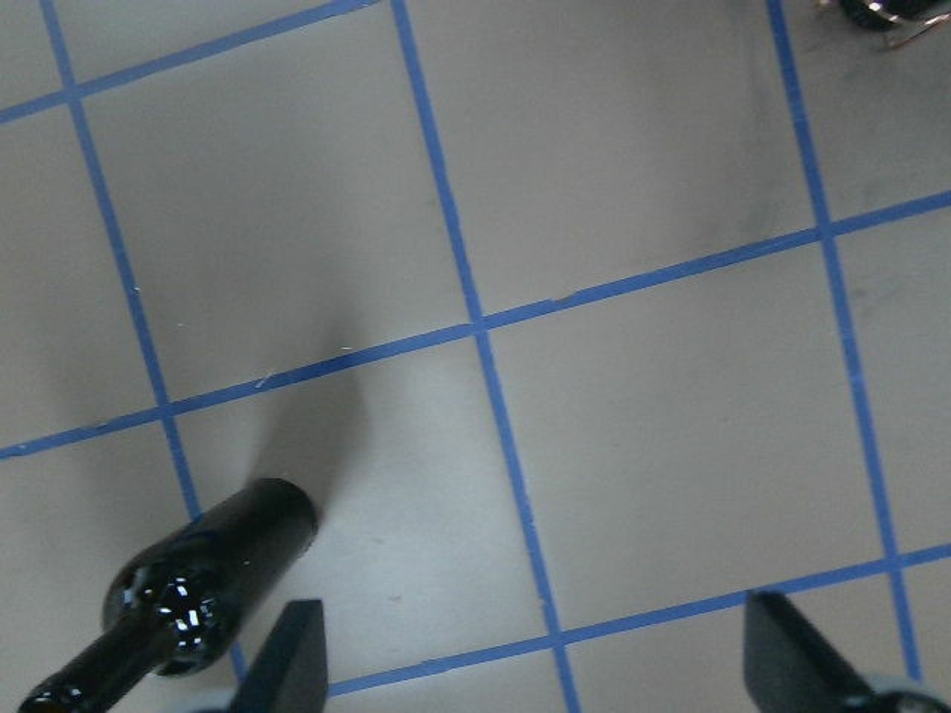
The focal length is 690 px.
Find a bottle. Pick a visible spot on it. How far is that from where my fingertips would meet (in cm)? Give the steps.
Where the fingertips would meet: pixel (530, 610), depth ≈ 16.0 cm
Bottle: pixel (180, 602), depth ≈ 33.8 cm
Ahead = object depth − fingertip depth = 33.8 − 16.0 = 17.8 cm
Right of the fingertips ≈ -16.1 cm
Down from the fingertips ≈ 6.4 cm
Straight-line distance = √(ahead² + right² + down²) = √(17.8² + (-16.1)² + 6.4²) = 24.8 cm
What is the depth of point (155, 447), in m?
0.514
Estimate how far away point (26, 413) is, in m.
0.518
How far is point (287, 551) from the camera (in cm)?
44.0
